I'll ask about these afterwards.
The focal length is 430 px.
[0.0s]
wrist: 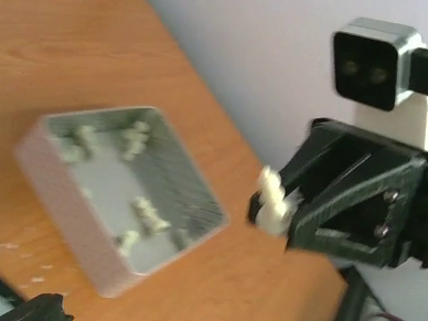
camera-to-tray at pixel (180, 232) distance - 51.3 cm
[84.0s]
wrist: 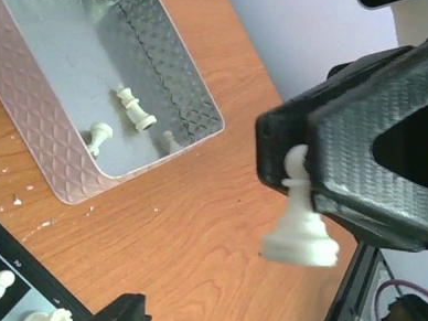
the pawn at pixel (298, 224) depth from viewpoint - 8.4 cm
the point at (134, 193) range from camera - 37.0 cm
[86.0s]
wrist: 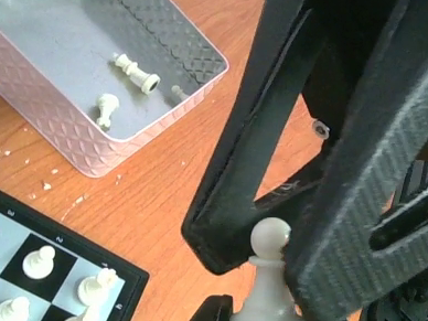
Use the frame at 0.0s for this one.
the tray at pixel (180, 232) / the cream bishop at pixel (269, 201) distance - 33.4 cm
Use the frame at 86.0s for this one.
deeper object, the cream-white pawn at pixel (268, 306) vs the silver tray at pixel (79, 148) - The silver tray
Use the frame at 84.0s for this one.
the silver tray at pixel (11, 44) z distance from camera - 29.0 cm
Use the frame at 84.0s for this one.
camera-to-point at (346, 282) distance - 59.2 cm
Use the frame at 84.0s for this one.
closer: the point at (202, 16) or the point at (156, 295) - The point at (156, 295)
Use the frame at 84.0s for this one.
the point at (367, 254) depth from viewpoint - 68.2 cm
